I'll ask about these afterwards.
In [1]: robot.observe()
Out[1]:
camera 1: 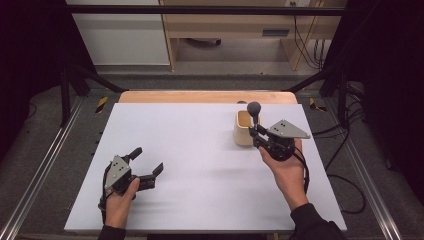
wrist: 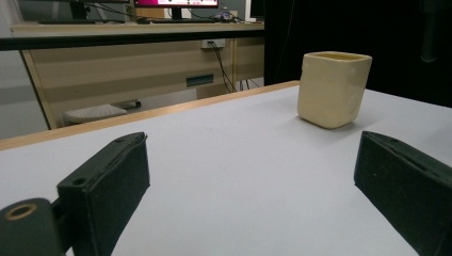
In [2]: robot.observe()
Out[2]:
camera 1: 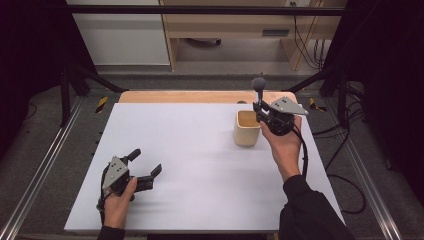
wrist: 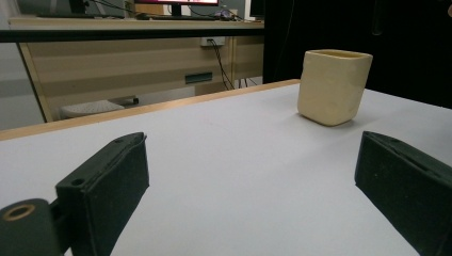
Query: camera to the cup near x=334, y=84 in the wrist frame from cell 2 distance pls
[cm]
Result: 34.2 cm from the camera.
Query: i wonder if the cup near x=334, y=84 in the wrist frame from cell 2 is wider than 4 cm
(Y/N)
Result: Y
